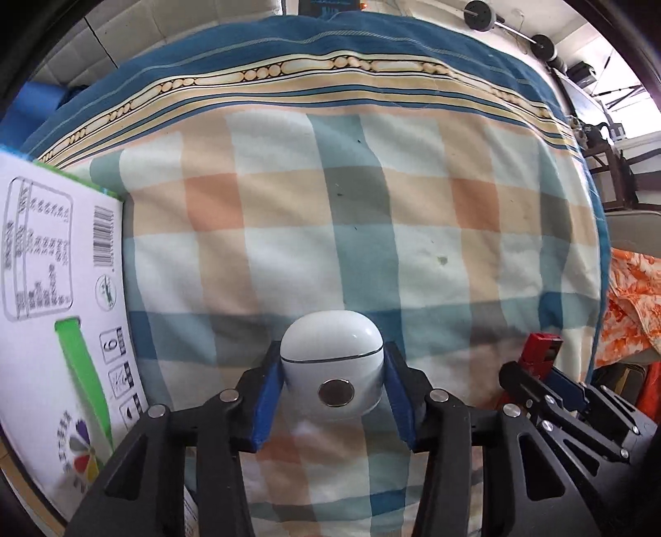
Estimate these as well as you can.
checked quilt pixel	(372,231)
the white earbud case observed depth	9.6 cm
